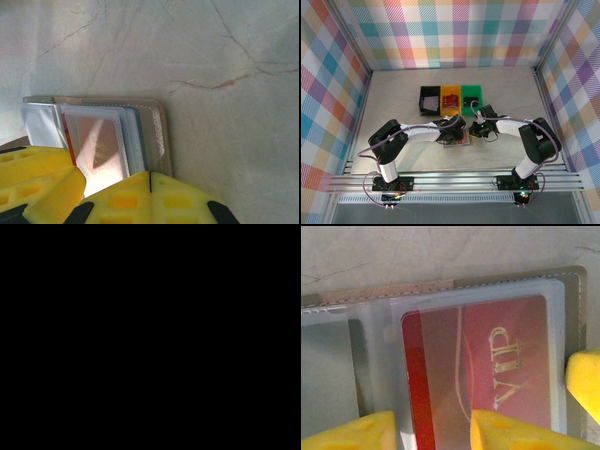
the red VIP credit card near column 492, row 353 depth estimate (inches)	3.9
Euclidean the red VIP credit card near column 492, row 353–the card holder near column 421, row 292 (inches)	1.3
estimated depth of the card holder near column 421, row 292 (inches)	3.8
